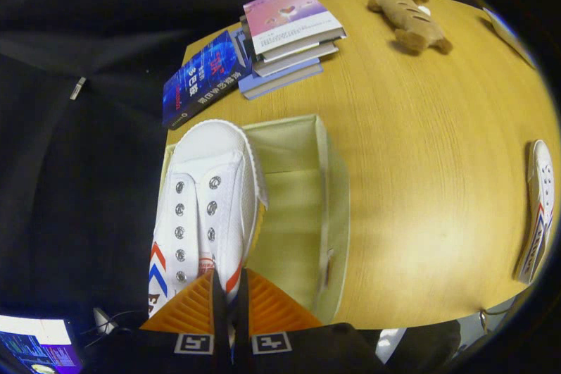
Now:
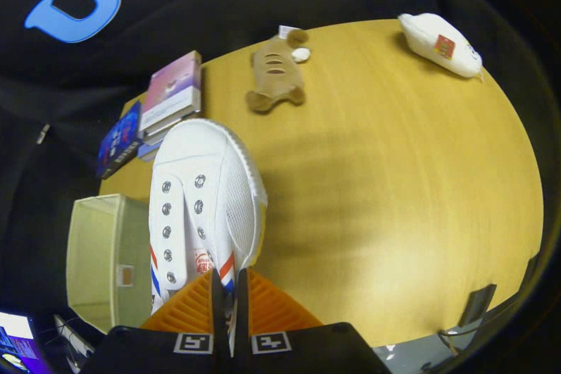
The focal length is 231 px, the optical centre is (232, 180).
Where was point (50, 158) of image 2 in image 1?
[88, 115]
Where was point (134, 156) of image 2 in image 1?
[231, 91]
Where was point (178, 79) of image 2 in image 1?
[297, 6]
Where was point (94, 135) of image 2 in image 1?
[144, 86]
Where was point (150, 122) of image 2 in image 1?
[272, 44]
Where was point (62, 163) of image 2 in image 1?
[105, 121]
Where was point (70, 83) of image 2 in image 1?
[117, 26]
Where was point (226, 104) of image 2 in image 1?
[358, 40]
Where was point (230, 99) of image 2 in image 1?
[361, 36]
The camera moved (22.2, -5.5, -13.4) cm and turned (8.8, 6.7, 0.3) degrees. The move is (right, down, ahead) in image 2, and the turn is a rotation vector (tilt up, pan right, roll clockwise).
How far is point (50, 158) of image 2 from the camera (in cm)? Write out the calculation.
Same point in image 1: (88, 115)
Lens distortion: too large to triangulate
Depth ≈ 86.9 cm
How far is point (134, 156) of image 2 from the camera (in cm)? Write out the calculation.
Same point in image 1: (231, 91)
Lens distortion: too large to triangulate
Depth ≈ 65.3 cm
